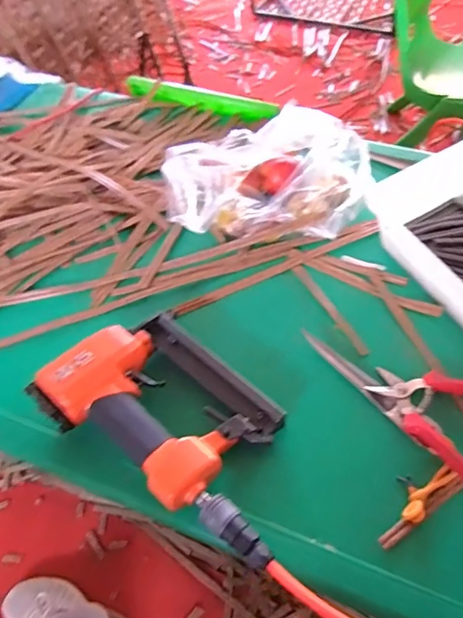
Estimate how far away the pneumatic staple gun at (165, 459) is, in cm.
45.4
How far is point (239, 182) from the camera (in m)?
0.558
